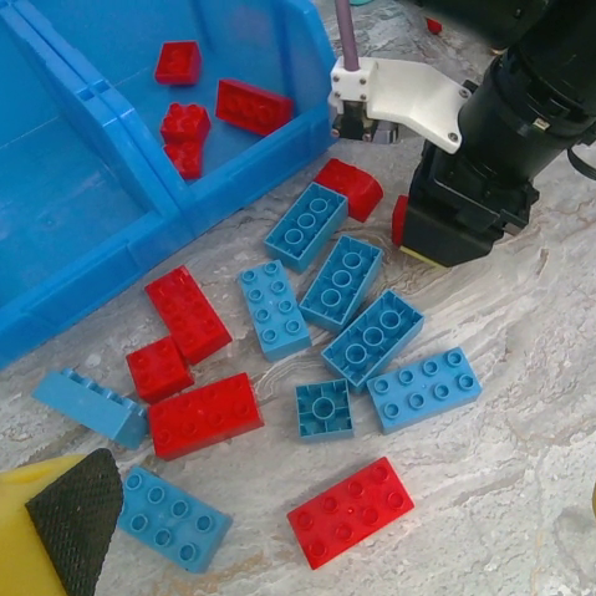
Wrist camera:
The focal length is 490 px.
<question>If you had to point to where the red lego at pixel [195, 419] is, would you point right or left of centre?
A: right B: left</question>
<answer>B</answer>
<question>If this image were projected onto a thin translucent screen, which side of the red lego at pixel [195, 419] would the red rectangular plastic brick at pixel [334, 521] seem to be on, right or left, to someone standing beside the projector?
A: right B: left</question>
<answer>A</answer>
